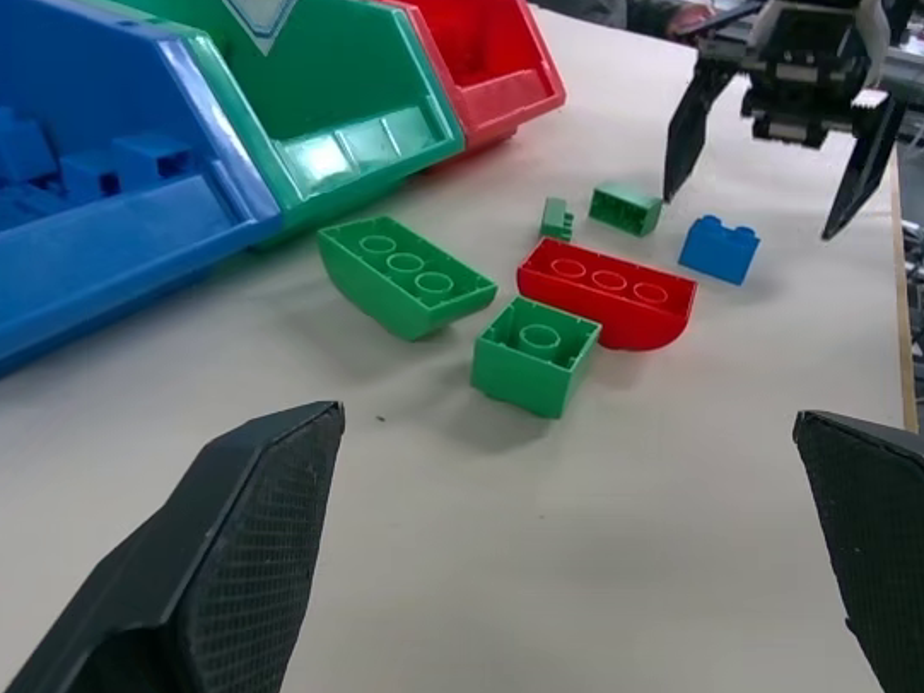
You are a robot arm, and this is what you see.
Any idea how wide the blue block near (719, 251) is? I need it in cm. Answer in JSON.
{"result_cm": 2.9}
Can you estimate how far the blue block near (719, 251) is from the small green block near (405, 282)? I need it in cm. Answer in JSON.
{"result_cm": 14.5}
